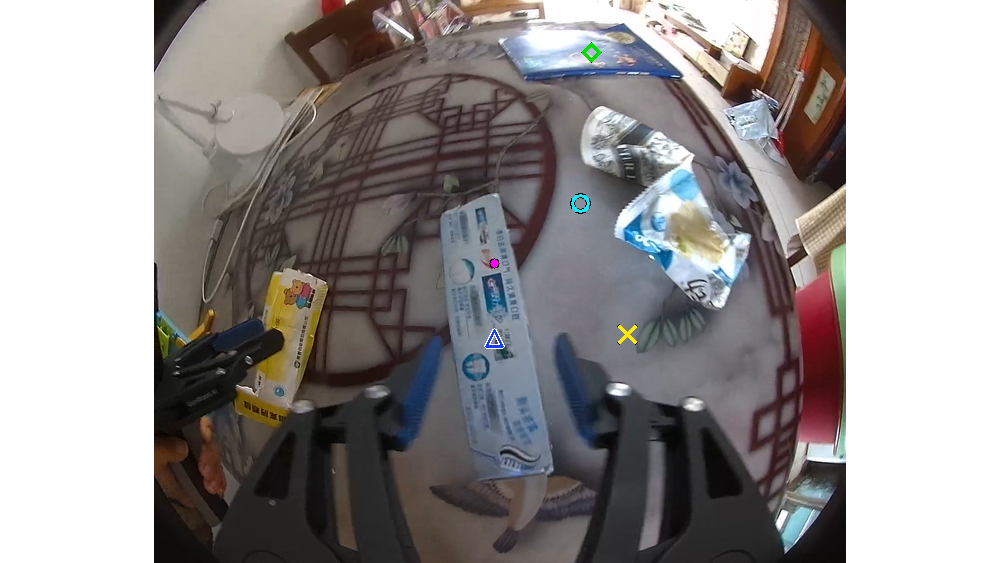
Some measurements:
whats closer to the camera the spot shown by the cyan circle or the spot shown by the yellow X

spot shown by the yellow X

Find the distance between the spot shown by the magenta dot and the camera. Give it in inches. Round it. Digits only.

5

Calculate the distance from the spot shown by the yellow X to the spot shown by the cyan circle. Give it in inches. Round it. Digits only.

4

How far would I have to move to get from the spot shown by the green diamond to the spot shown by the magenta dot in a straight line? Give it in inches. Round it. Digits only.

15

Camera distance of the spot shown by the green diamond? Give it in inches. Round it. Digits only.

11

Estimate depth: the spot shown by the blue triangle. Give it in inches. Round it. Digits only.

5

